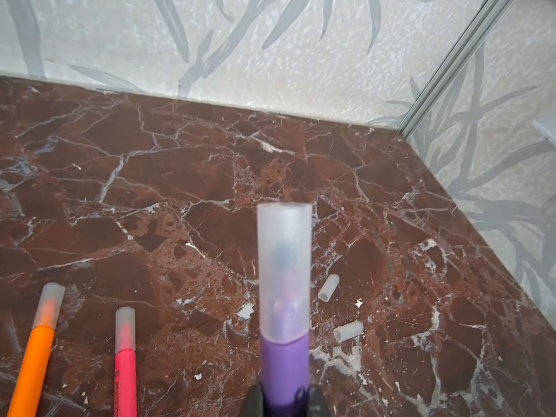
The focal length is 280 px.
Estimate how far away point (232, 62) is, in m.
0.500
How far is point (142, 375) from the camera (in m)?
0.242
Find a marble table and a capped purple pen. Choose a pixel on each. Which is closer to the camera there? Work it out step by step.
Marble table: at (191, 188), depth ≈ 37.7 cm
Capped purple pen: at (284, 361), depth ≈ 7.7 cm
Depths: 7.7 < 37.7
Answer: capped purple pen
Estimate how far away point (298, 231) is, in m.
0.073
